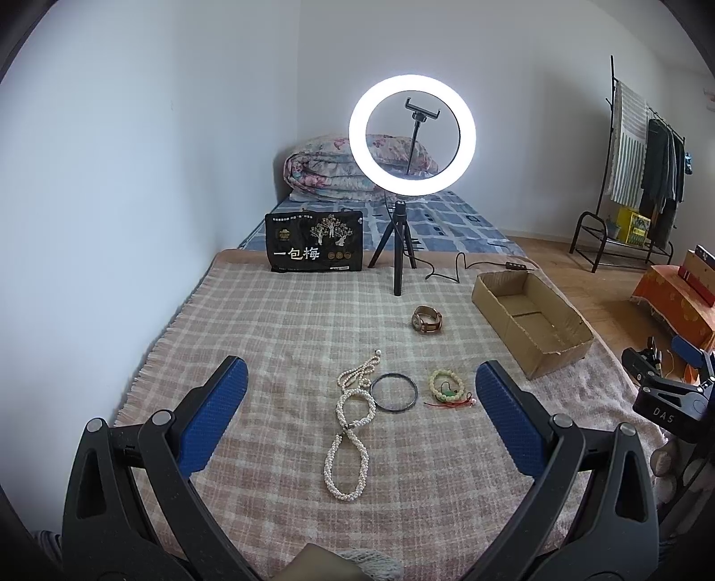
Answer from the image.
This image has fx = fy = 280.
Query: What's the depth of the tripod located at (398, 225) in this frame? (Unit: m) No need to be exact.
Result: About 0.60 m.
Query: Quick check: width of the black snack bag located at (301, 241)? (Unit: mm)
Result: About 144 mm.
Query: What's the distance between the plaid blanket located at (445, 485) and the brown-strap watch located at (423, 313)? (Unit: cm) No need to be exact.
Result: About 34 cm.
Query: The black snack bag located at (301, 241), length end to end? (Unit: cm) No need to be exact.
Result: About 23 cm.
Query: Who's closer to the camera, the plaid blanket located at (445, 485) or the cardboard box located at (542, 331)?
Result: The plaid blanket.
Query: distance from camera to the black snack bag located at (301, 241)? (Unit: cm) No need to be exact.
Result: About 64 cm.
